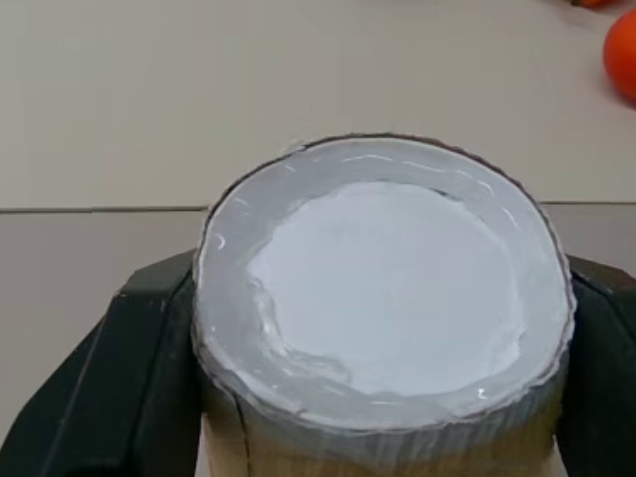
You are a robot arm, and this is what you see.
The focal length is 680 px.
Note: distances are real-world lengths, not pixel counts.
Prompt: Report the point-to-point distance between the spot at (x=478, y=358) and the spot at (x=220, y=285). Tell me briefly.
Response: The distance is about 3.2 cm.

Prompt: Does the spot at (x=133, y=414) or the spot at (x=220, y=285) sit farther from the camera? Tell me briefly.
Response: The spot at (x=220, y=285) is the more distant one.

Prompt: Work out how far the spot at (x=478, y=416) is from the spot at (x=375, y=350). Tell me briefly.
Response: About 1.3 cm.

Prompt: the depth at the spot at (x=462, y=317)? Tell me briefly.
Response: Estimated at 8.0 cm.

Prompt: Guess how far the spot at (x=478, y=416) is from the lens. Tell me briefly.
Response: I'd say 7.1 cm.

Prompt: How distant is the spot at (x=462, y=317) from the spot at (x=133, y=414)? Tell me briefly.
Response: ~3.9 cm

